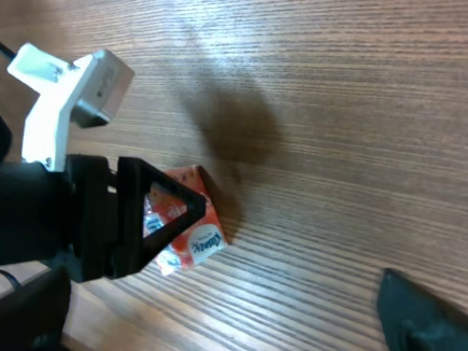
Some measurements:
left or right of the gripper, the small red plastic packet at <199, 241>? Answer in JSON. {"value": "left"}
